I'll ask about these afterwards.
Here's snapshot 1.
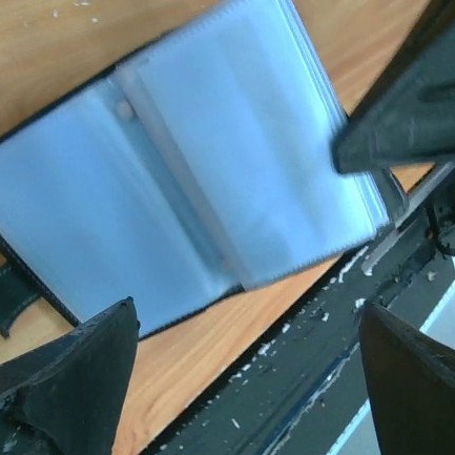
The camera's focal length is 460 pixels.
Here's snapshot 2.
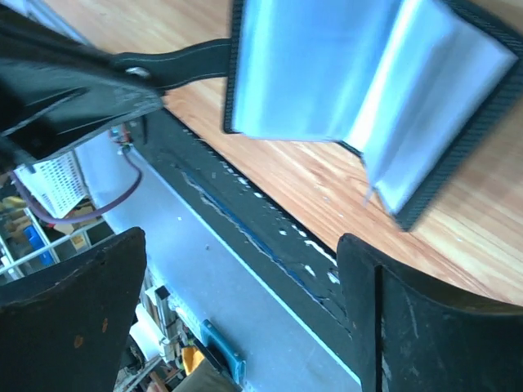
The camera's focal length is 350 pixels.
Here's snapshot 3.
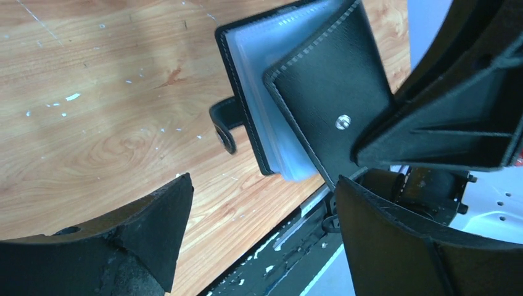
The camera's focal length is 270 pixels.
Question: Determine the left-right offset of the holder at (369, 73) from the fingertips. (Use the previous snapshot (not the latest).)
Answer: Right by 67mm

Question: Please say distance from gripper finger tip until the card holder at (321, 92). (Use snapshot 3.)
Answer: ~57mm

